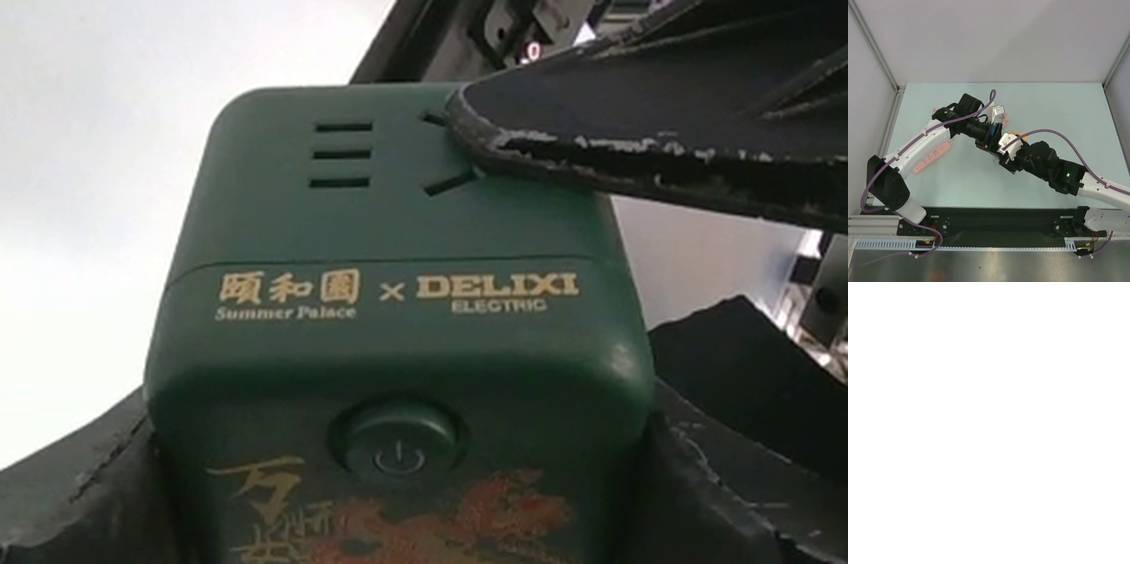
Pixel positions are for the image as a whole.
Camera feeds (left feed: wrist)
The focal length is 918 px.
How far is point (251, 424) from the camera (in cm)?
9.9
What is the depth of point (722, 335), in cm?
18.1
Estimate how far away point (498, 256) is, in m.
0.11
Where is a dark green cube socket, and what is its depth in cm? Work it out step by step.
Location: (396, 371)
Opposite edges: (148, 352), (650, 352)
Apparent size = 650 - 148 = 502 px
Physical size ≈ 5.5 cm
Distance = focal length × physical size / apparent size = 918 × 5.5 / 502 = 10.1 cm
